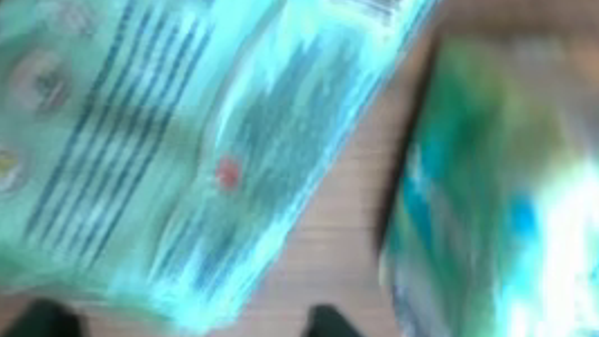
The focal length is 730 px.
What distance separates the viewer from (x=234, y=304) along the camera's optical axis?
172mm

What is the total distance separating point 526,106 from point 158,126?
0.229 feet

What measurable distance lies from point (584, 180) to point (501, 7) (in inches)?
2.00

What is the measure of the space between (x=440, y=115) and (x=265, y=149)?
0.04 meters

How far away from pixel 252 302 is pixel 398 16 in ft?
0.34

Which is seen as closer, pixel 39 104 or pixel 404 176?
pixel 39 104

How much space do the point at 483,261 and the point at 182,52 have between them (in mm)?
70

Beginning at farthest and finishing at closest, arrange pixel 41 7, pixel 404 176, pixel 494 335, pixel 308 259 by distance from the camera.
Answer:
1. pixel 308 259
2. pixel 404 176
3. pixel 494 335
4. pixel 41 7

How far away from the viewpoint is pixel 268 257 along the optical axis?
166 mm

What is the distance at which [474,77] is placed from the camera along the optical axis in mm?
153

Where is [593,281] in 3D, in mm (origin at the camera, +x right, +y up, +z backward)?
(50, -19, -139)

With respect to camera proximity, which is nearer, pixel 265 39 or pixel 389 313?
pixel 265 39

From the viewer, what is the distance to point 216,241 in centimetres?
16.1

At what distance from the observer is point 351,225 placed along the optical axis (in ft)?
0.64

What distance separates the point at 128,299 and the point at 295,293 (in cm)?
5.8

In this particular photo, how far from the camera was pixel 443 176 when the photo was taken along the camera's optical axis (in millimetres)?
162

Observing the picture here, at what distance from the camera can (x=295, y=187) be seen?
0.15 meters

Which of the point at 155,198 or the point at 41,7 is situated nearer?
the point at 41,7

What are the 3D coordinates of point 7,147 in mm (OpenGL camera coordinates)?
(-59, 4, -142)

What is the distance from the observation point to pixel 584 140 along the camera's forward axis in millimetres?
131

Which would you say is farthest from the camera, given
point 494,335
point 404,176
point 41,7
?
point 404,176

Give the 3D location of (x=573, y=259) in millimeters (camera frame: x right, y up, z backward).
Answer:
(46, -15, -136)

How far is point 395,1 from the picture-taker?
132 mm
